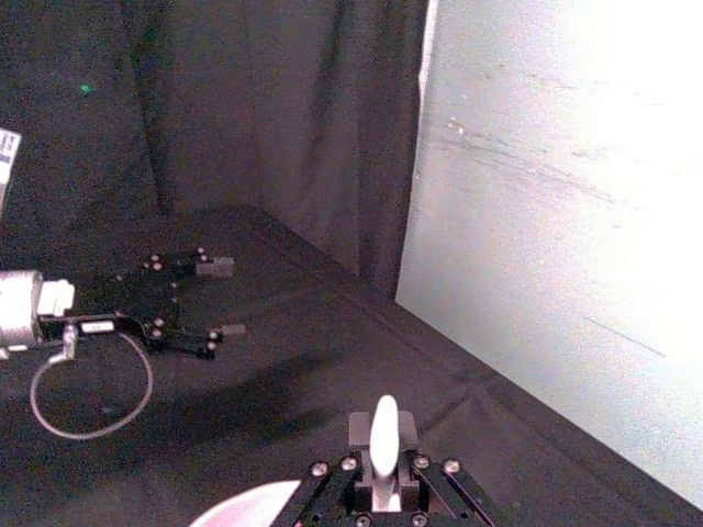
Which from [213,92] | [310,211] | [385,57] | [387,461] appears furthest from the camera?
[310,211]

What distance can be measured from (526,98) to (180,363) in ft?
2.074

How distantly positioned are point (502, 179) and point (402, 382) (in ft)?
1.483

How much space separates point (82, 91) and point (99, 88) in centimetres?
2.3

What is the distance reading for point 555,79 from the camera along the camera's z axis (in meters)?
0.644

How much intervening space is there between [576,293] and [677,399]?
20.0cm

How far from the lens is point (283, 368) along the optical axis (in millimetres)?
468

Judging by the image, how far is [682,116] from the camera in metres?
0.538

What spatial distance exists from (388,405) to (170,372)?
0.365 meters

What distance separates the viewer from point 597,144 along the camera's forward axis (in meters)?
0.622

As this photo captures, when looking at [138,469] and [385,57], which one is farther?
[385,57]

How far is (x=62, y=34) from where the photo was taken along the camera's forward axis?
1.916 ft

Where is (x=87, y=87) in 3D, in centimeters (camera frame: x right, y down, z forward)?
(-38.5, -25.9, 62.6)

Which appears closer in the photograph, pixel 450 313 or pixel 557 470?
pixel 557 470

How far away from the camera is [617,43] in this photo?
1.874 ft

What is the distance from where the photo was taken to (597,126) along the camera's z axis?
615 millimetres

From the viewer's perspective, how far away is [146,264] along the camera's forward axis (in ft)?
1.242

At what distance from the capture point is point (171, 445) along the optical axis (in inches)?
14.53

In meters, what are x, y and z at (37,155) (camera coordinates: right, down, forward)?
(-0.463, -0.162, 0.633)

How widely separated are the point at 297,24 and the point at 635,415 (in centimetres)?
84.1

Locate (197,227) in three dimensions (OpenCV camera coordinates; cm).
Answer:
(-26.9, -6.4, 75.8)

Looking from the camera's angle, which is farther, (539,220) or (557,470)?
(539,220)

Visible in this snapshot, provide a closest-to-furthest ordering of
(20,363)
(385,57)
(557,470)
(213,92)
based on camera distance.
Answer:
(557,470) → (20,363) → (213,92) → (385,57)
